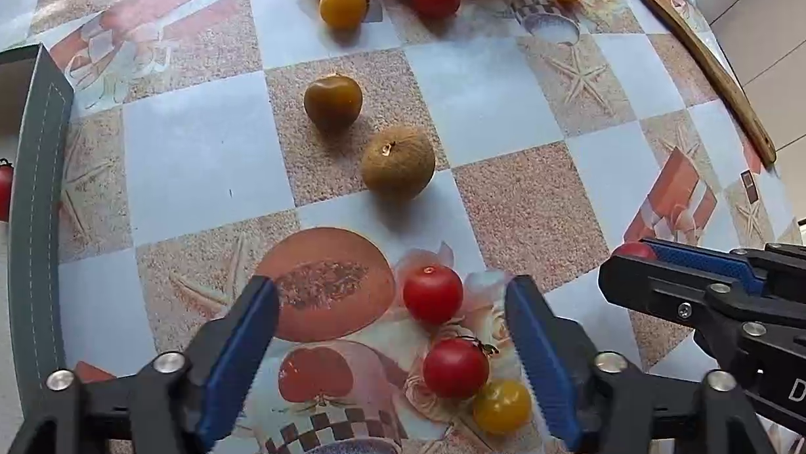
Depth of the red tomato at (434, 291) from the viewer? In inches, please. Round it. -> Somewhere near 5 in.
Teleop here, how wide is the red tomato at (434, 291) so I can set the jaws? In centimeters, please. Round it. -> I'd estimate 2 cm.
